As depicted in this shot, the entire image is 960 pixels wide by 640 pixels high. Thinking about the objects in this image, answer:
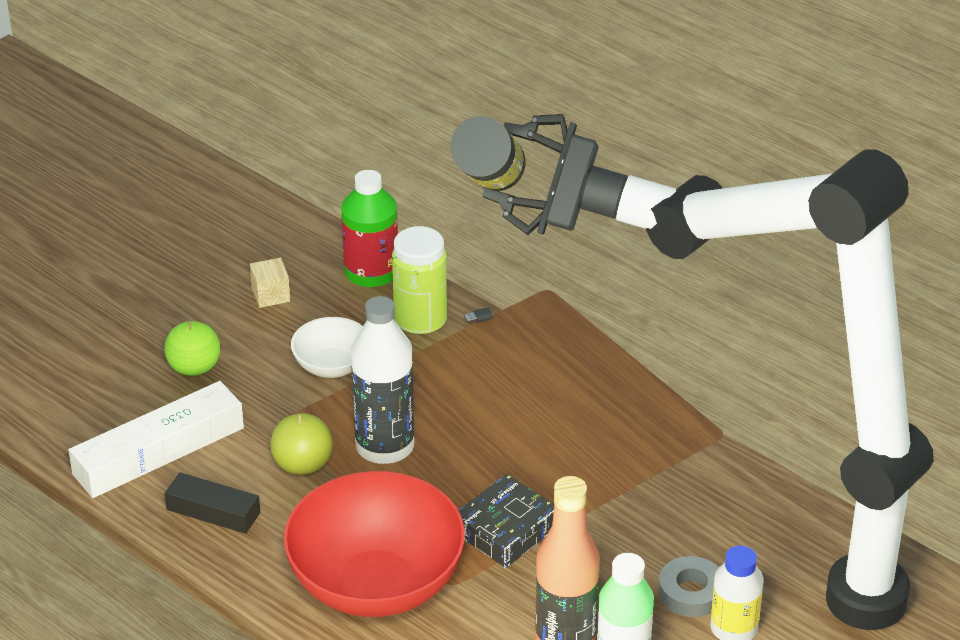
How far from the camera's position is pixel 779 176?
4419 millimetres

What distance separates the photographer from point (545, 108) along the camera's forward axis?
4.581 metres

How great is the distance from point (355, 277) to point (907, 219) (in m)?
1.780

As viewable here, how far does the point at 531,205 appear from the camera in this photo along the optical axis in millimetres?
2452

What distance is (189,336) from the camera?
2651mm

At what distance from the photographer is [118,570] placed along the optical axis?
12.036 feet

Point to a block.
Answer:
(212, 502)

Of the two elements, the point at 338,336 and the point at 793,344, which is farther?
the point at 793,344

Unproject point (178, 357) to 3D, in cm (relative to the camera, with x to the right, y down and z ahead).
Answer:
(-33.2, 4.1, 265.0)

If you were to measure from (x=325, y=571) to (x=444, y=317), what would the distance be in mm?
406

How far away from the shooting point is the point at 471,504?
2490mm

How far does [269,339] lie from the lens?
2.732 metres

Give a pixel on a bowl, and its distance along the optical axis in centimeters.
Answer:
[325, 346], 271.4 centimeters

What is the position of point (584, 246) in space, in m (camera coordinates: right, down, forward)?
(0.185, -0.130, 4.264)

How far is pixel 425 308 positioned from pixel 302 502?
1.151 feet

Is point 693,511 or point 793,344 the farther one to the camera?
point 793,344

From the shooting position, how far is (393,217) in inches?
108.53

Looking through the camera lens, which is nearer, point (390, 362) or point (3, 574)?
point (390, 362)

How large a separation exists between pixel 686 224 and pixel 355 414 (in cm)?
42.1
